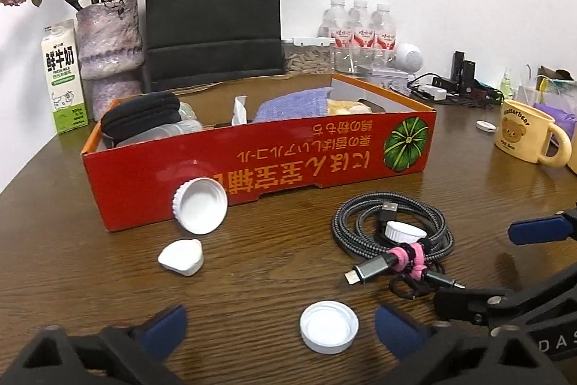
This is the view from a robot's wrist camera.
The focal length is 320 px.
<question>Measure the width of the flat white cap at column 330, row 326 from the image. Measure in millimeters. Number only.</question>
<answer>30</answer>
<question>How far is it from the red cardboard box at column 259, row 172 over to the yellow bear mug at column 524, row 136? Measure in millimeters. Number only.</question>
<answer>404</answer>
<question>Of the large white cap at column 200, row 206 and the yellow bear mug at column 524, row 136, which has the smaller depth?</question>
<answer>large white cap</answer>
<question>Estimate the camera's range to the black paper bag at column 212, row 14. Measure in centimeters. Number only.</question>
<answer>47.8</answer>
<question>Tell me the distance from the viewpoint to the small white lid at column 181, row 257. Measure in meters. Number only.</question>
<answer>0.195</answer>
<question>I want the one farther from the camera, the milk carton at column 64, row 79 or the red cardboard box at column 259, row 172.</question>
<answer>milk carton</answer>
